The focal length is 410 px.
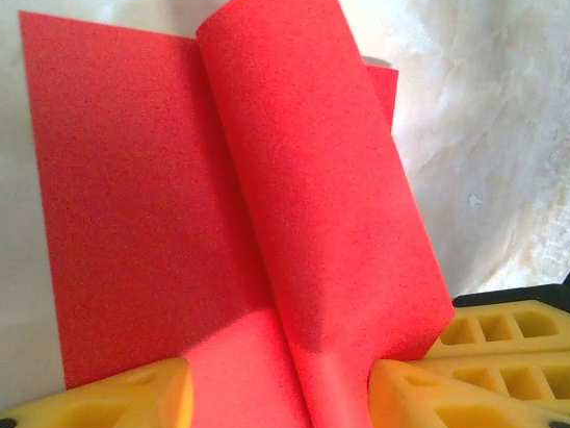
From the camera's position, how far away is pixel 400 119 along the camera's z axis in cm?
13.3

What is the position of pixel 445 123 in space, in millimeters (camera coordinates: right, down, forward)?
(60, -34, 156)

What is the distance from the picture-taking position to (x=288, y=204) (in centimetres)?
8.2

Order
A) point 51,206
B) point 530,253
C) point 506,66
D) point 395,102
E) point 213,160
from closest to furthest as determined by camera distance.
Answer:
1. point 51,206
2. point 213,160
3. point 395,102
4. point 506,66
5. point 530,253

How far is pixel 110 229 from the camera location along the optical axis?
7.4cm

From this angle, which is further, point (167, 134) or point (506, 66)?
point (506, 66)

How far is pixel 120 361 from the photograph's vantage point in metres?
0.080

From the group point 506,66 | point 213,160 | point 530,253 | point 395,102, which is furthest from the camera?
point 530,253

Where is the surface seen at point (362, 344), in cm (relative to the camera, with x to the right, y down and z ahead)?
(1.8, 3.0, 9.3)

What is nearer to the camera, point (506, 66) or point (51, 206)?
point (51, 206)

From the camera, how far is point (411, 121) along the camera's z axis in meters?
0.138

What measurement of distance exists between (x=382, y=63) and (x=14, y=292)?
10.7 centimetres

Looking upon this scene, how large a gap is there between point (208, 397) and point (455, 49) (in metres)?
0.140

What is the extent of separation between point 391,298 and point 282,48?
0.057 meters

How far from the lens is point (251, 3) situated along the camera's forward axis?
0.071 m

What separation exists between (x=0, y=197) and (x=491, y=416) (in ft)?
0.286

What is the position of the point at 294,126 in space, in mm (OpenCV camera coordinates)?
(2, -16, 77)

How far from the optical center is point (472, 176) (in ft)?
0.604

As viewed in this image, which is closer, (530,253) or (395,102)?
(395,102)

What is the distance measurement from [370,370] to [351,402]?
1.1 cm

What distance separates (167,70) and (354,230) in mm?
47

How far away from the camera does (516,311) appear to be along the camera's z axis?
13.2cm

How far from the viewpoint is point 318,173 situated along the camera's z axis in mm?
80
